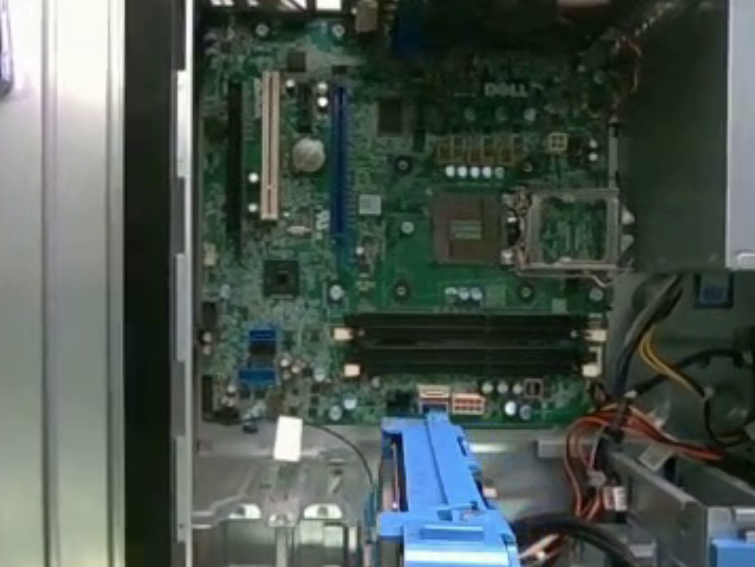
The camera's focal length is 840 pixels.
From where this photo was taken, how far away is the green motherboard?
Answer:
50.0cm
